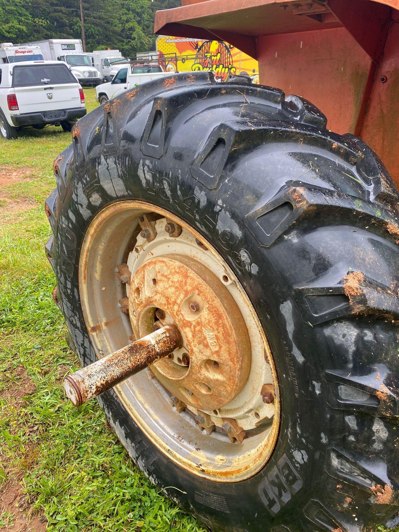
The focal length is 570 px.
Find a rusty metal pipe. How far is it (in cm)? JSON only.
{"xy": [120, 364], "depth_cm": 165.7}
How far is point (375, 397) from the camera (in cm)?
130.9
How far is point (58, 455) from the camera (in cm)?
218.9
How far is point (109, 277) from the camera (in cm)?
209.1
